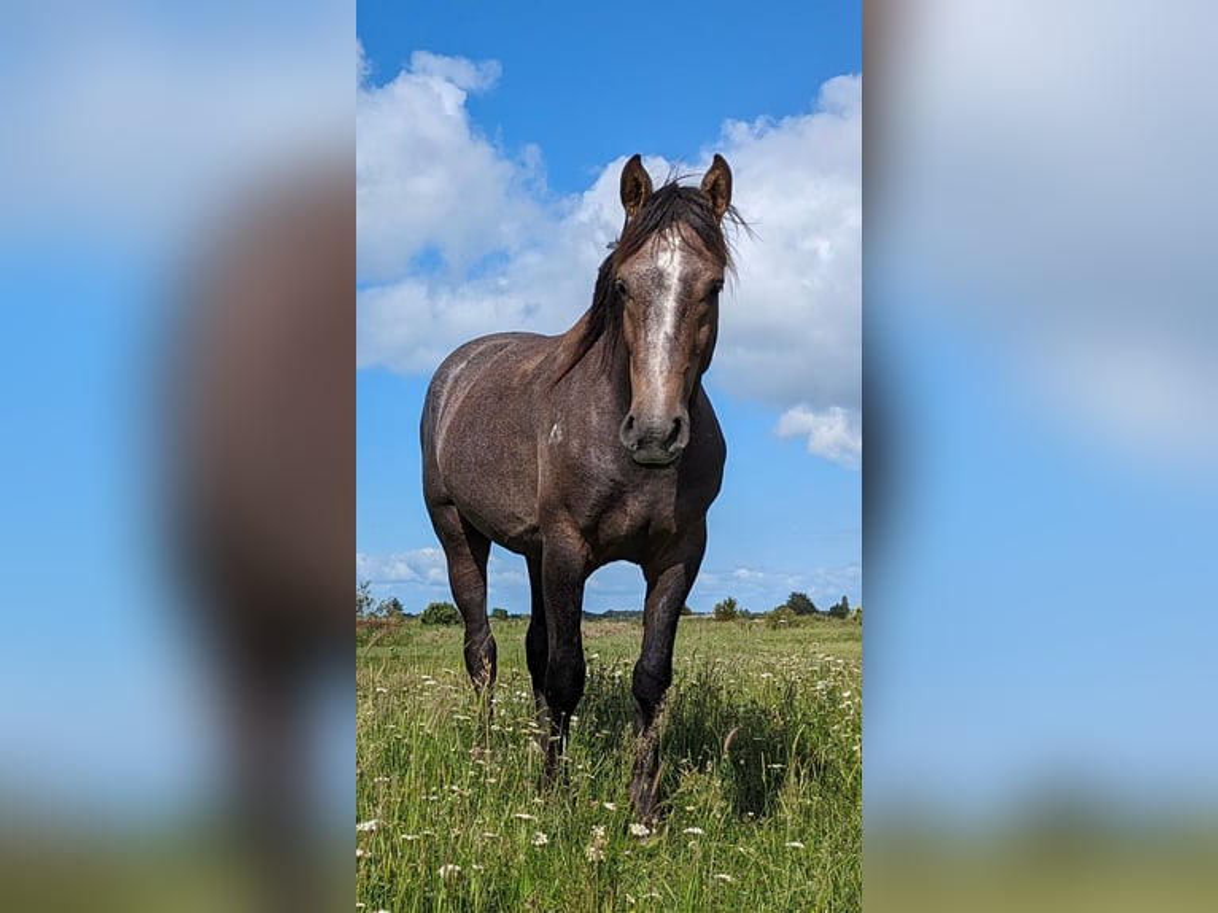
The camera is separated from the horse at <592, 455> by 12 feet.
